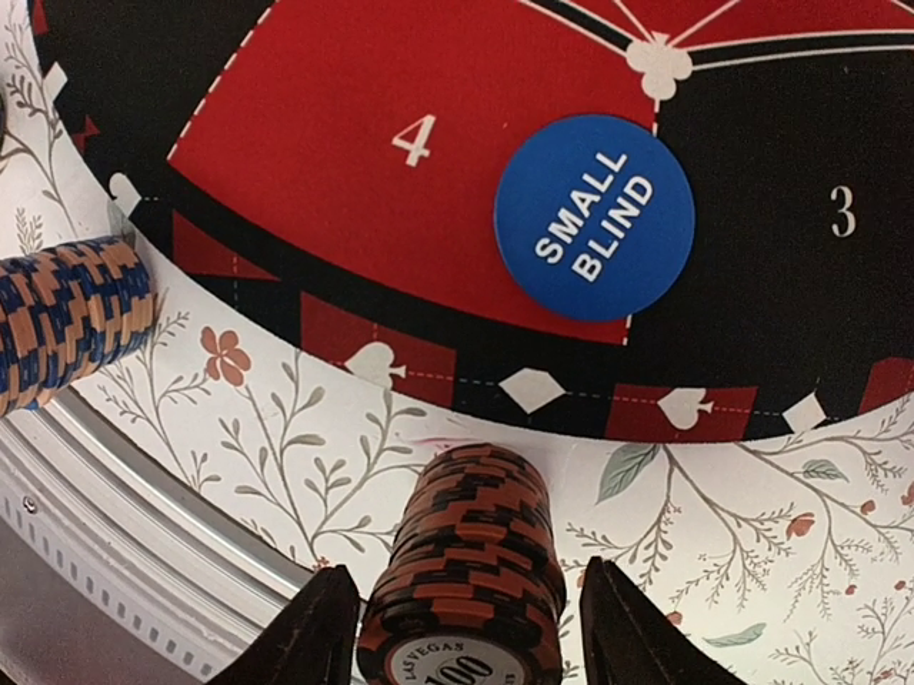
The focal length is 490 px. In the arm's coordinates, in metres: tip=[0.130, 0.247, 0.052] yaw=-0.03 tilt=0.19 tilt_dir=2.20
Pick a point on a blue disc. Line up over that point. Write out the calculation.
Blue disc: pixel (594, 206)
Spot straight below the gripper: (466, 588)
Offset right in the picture ≈ 0.027 m
Offset up in the picture ≈ 0.075 m
Picture right, in the arm's axes = (cos(yaw), sin(yaw)) = (cos(-0.03), sin(-0.03)) = (1.000, -0.030)
Picture up, in the arm's axes = (-sin(yaw), cos(yaw)) = (0.030, 1.000)
Move = offset right * picture right + offset up * picture up = 0.027 * (1.000, -0.030) + 0.075 * (0.030, 1.000) = (0.029, 0.074) m
New position = tip + move = (0.130, 0.247) + (0.029, 0.074) = (0.159, 0.321) m
Length of the move = sqrt(0.029^2 + 0.074^2) = 0.079 m
Already lined up (within 0.02 m)? 0.079 >= 0.02, so no
